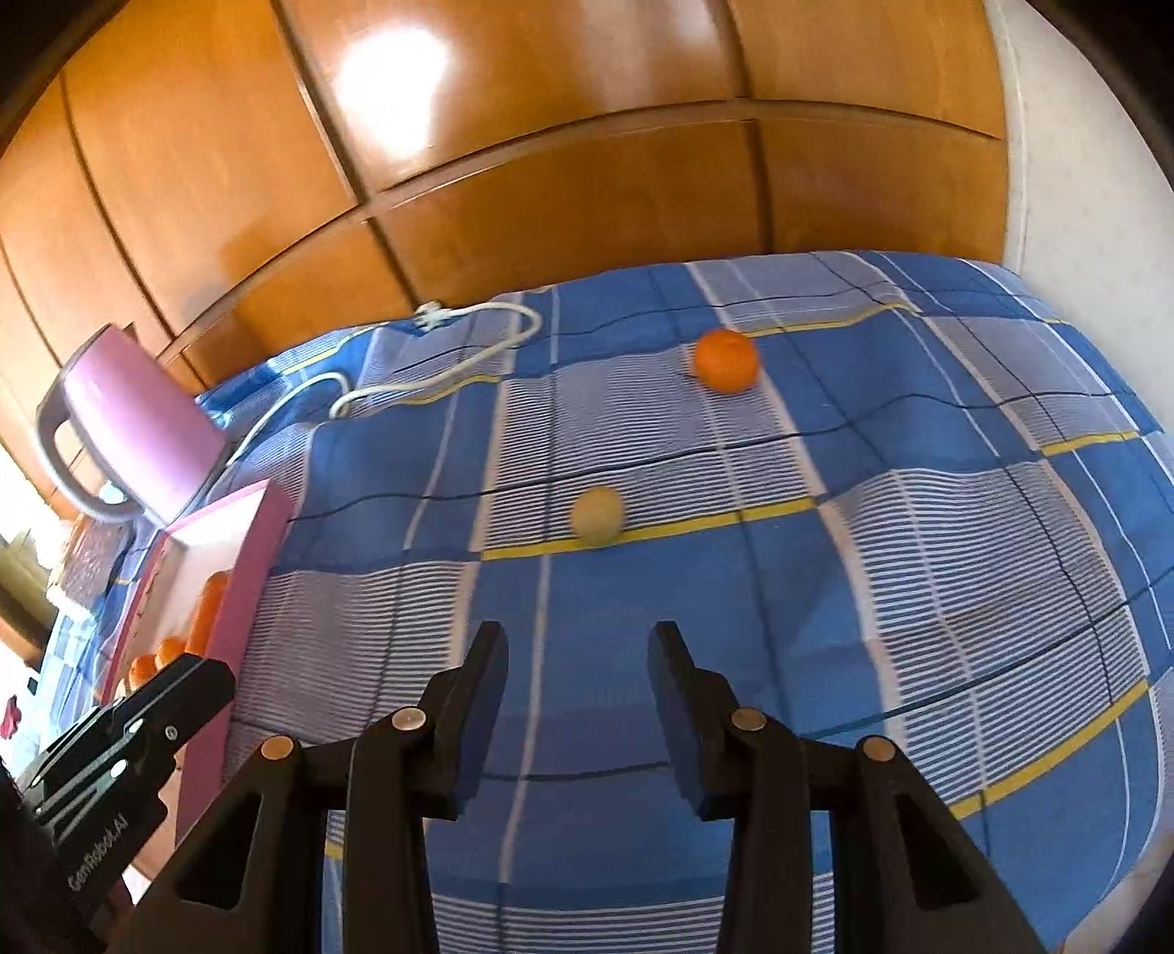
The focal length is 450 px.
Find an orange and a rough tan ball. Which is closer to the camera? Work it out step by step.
Orange: at (723, 356), depth ≈ 23.9 cm
Rough tan ball: at (596, 514), depth ≈ 20.3 cm
Depths: 20.3 < 23.9
Answer: rough tan ball
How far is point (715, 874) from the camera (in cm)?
10.5
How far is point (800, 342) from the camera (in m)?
0.269
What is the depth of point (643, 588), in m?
0.189
